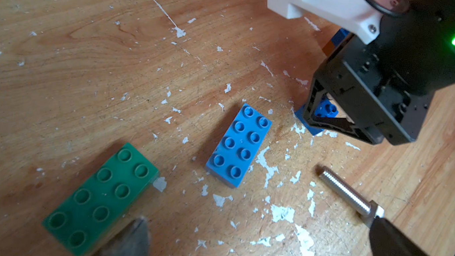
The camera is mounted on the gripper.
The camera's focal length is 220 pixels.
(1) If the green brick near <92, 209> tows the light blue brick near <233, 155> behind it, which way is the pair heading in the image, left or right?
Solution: left
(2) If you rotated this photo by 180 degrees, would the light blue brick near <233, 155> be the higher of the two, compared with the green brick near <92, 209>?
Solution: no
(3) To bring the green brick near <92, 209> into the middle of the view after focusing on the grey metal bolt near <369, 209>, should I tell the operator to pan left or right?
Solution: left
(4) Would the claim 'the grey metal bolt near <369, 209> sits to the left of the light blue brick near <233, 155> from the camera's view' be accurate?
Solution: no
